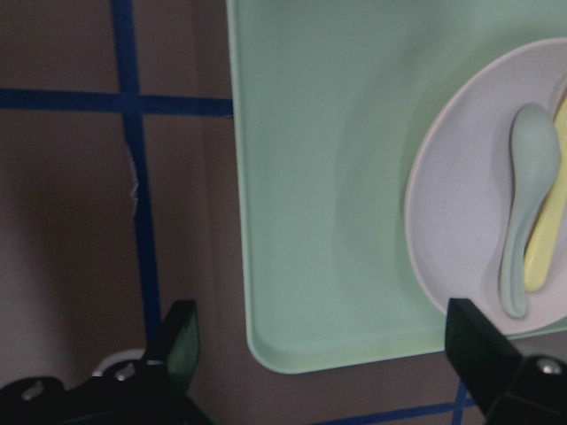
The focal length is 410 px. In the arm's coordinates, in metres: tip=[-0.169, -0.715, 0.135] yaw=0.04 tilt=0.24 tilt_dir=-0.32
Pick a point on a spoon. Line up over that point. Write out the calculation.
Spoon: at (534, 143)
Where the gripper would land: (274, 227)
Offset right in the picture ≈ 0.176 m
Offset up in the picture ≈ 0.044 m
Picture right, in the arm's axes = (cos(yaw), sin(yaw)) = (cos(0.04), sin(0.04)) = (0.999, 0.040)
Picture up, in the arm's axes = (-sin(yaw), cos(yaw)) = (-0.040, 0.999)
Move = offset right × picture right + offset up × picture up = 0.176 × (0.999, 0.040) + 0.044 × (-0.040, 0.999) = (0.174, 0.051) m
New position = tip + move = (-0.169, -0.715) + (0.174, 0.051) = (0.005, -0.664) m
Distance to move = √(0.174² + 0.051²) = 0.181 m
Lined up before moving (within 0.02 m)? 0.181 ≥ 0.02, so no
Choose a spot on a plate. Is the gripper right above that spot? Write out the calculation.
Plate: at (462, 181)
Where the gripper would land: (274, 227)
Offset right in the picture ≈ 0.126 m
Offset up in the picture ≈ 0.021 m
Picture right, in the arm's axes = (cos(yaw), sin(yaw)) = (cos(0.04), sin(0.04)) = (0.999, 0.040)
Picture up, in the arm's axes = (-sin(yaw), cos(yaw)) = (-0.040, 0.999)
Move = offset right × picture right + offset up × picture up = 0.126 × (0.999, 0.040) + 0.021 × (-0.040, 0.999) = (0.125, 0.026) m
New position = tip + move = (-0.169, -0.715) + (0.125, 0.026) = (-0.044, -0.689) m
Distance to move = √(0.125² + 0.026²) = 0.128 m
Lined up (within 0.02 m)? 0.128 ≥ 0.02, so no
